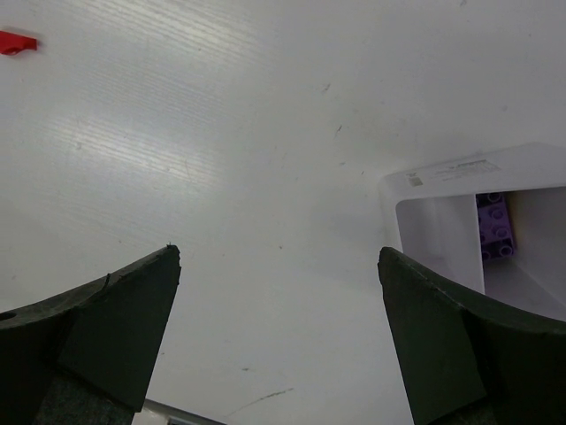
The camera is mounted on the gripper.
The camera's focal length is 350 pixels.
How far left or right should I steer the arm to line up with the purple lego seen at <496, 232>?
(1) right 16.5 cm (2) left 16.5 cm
1
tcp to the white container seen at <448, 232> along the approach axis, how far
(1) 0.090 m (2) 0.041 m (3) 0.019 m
1
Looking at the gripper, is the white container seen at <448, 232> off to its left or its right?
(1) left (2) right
2
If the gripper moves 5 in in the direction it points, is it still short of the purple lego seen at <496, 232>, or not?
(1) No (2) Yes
1
